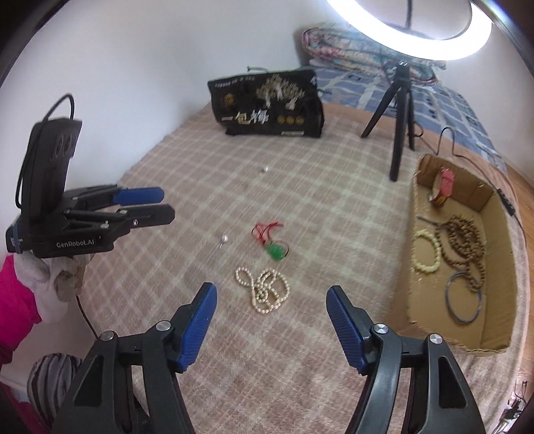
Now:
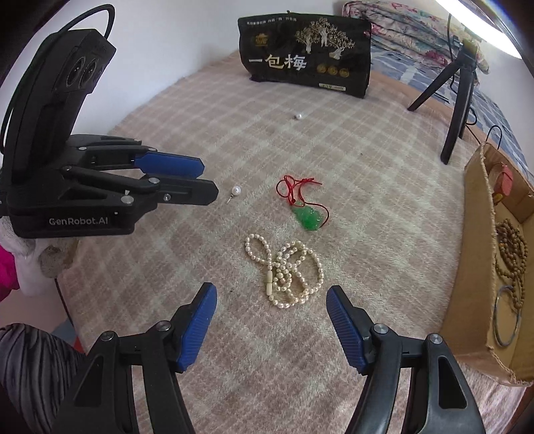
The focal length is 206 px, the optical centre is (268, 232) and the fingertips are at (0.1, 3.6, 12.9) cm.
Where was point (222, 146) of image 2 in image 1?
[210, 203]
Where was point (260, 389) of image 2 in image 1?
[256, 370]
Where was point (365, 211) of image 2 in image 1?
[317, 239]
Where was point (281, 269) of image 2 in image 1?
[260, 288]
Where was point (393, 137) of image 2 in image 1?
[343, 172]
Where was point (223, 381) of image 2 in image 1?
[231, 368]
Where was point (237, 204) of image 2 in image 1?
[226, 248]
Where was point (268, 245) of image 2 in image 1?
[251, 274]
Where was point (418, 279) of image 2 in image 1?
[362, 282]
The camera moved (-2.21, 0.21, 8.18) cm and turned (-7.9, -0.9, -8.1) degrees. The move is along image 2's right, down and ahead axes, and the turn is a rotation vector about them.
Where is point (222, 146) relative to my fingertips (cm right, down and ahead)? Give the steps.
In image 1: (210, 203)
Lens distortion: too large to triangulate
Estimated depth ≈ 23.1 cm
Right of the camera ≈ -5.7 cm
Down from the camera ≈ -10.5 cm
From the fingertips = (right, down, depth) - fingertips = (-5.7, -10.5, 23.1) - (0.1, 3.6, 12.9) = (-5.8, -14.1, 10.2) cm
If I closed now, would that point be between the fingertips? no
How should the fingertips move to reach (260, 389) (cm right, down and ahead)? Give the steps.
In image 1: (256, 370)
Lens distortion: too large to triangulate
Estimated depth ≈ 11.7 cm
Right of the camera ≈ -0.6 cm
Down from the camera ≈ 11.4 cm
From the fingertips = (right, down, depth) - fingertips = (-0.6, 11.4, 11.7) - (0.1, 3.6, 12.9) = (-0.7, 7.8, -1.2) cm
If I closed now, would that point be between the fingertips? no
